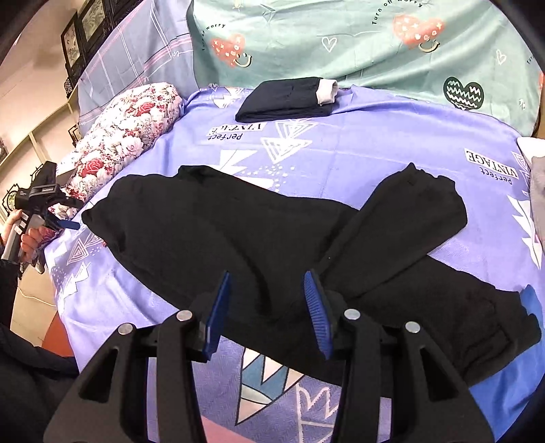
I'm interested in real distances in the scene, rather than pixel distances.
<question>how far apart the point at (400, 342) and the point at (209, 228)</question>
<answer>It comes to 225 mm.</answer>
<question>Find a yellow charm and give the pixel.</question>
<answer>I can't find the yellow charm in this picture.</answer>
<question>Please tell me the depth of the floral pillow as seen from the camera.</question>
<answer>Looks like 517 mm.</answer>
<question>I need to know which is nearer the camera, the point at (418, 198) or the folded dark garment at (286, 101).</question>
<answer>The point at (418, 198) sits closer.</answer>
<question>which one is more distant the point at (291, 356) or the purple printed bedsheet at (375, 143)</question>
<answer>The purple printed bedsheet at (375, 143) lies farther out.</answer>
